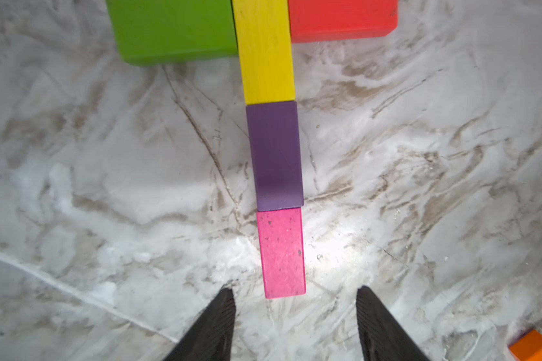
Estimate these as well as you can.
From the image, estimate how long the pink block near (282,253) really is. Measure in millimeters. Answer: about 60 millimeters
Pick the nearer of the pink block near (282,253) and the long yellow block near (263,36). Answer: the long yellow block
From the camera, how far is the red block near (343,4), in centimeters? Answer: about 11.8 centimeters
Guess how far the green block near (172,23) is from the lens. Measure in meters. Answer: about 0.113 meters
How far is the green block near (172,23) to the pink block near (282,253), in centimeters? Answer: about 13.8 centimeters
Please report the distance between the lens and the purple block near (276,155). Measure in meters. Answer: about 0.131 meters
